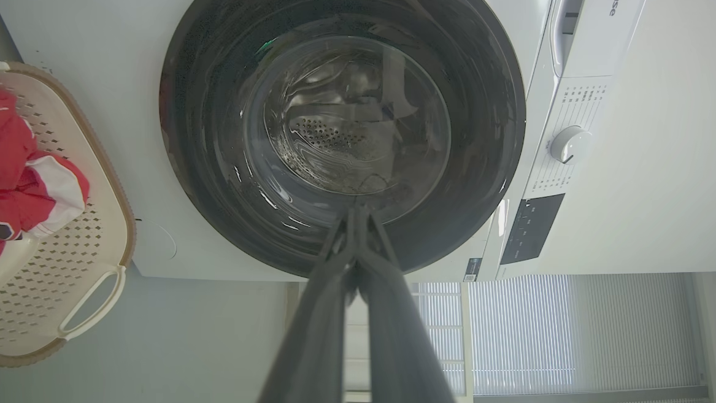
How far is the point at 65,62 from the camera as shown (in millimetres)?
401

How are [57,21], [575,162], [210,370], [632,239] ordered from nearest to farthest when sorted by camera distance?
[57,21], [575,162], [632,239], [210,370]

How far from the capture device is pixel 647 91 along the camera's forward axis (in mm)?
409

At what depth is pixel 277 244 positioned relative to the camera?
52.2cm

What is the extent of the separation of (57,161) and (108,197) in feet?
0.250

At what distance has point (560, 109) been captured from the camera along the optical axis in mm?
410

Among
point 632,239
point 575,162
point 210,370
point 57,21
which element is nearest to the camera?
point 57,21

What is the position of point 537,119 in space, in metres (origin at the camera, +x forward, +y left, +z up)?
(0.418, -0.261, 0.119)

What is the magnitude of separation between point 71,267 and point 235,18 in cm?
43.0

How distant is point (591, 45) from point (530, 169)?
7.40 inches

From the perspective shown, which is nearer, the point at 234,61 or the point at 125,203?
the point at 234,61

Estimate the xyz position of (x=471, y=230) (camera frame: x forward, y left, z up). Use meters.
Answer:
(0.476, -0.182, -0.047)

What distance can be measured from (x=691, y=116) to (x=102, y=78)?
89.7 cm

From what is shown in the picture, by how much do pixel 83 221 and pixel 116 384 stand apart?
15.66 inches

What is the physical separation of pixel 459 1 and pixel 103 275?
596 mm

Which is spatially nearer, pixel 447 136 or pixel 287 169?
pixel 447 136

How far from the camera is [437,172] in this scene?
18.46 inches

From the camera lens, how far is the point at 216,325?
3.353ft

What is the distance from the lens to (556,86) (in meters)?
0.390

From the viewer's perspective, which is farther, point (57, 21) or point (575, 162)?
point (575, 162)

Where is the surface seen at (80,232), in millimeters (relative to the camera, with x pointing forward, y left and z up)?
(460, 427, -47)

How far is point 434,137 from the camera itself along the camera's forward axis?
456 mm

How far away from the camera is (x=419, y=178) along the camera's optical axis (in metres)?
0.489
